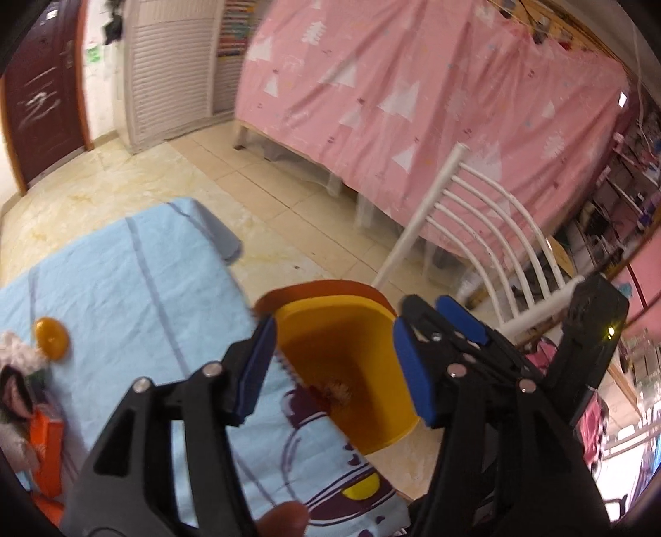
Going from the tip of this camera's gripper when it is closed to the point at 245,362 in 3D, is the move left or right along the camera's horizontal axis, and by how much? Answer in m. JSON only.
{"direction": "left", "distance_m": 0.031}

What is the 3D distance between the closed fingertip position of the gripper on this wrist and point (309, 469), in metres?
0.117

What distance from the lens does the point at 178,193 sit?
1.277 m

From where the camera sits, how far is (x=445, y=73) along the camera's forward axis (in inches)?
32.51

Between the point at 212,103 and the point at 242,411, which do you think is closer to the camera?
the point at 242,411

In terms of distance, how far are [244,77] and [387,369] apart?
1775 millimetres

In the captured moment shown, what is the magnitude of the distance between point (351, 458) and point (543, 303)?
0.380 m

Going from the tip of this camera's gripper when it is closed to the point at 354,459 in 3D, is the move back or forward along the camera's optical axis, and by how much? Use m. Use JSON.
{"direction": "forward", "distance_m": 0.021}

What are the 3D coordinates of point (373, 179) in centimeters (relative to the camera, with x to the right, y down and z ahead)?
(19.3, -40.7, 122.4)

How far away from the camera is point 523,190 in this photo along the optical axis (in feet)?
2.958

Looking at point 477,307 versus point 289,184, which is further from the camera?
point 289,184

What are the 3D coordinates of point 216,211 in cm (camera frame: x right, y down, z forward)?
(-64.6, -27.3, 126.9)

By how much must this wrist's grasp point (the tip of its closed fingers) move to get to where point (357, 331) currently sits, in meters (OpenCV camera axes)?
(0.038, 0.083, 0.288)

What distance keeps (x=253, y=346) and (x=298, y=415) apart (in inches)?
4.34

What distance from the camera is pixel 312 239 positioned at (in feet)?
4.348

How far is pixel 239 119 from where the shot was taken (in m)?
1.500

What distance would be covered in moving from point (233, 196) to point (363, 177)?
0.749 m

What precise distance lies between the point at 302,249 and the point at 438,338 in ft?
3.785

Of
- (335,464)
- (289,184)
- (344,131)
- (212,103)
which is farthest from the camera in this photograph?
(212,103)

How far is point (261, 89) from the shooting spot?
1281mm

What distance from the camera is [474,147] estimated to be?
1.019 meters

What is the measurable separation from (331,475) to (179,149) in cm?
209.3

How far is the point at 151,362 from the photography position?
15.3 cm

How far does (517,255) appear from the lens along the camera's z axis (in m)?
0.972

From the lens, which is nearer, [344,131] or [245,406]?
[245,406]

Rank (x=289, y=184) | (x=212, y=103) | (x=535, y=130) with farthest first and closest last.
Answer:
(x=212, y=103) → (x=289, y=184) → (x=535, y=130)

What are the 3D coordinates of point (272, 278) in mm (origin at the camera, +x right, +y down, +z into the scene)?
(-279, 76, 1121)
